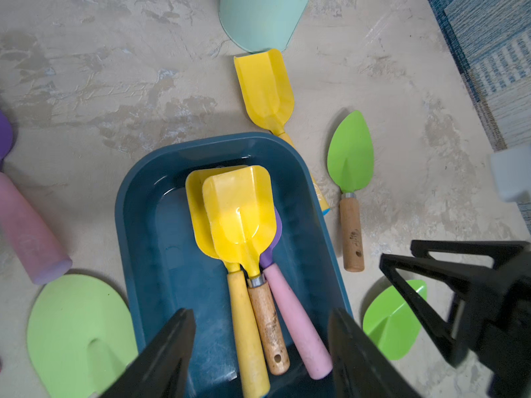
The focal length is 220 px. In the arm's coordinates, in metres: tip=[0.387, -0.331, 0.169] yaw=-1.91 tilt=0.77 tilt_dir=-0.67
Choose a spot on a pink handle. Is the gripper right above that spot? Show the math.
Pink handle: at (295, 323)
Spot straight below the gripper: (221, 281)
Gap right in the picture ~ 0.068 m
Gap up in the picture ~ -0.036 m
Picture right, in the arm's axes = (cos(yaw), sin(yaw)) = (cos(-1.91), sin(-1.91)) = (-0.333, -0.943)
Picture up, in the arm's axes = (-sin(yaw), cos(yaw)) = (0.943, -0.333)
Move = gap right * picture right + gap up * picture up = 0.068 * (-0.333, -0.943) + (-0.036) * (0.943, -0.333) = (-0.057, -0.052) m
Target = tip + move = (0.387, -0.331) + (-0.057, -0.052) = (0.330, -0.383) m
Length of the move = sqrt((-0.057)**2 + (-0.052)**2) = 0.077 m
Lined up (within 0.02 m)? 0.077 >= 0.02, so no
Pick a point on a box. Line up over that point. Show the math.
Box: at (161, 254)
Spot straight below the gripper: (221, 281)
Gap right in the picture ~ -0.058 m
Gap up in the picture ~ 0.025 m
Picture right, in the arm's axes = (cos(yaw), sin(yaw)) = (cos(-1.91), sin(-1.91)) = (-0.333, -0.943)
Picture up, in the arm's axes = (-sin(yaw), cos(yaw)) = (0.943, -0.333)
Move = gap right * picture right + gap up * picture up = -0.058 * (-0.333, -0.943) + 0.025 * (0.943, -0.333) = (0.043, 0.046) m
Target = tip + move = (0.387, -0.331) + (0.043, 0.046) = (0.430, -0.285) m
Length of the move = sqrt(0.043**2 + 0.046**2) = 0.063 m
Lined up before moving (within 0.02 m)? 0.063 >= 0.02, so no
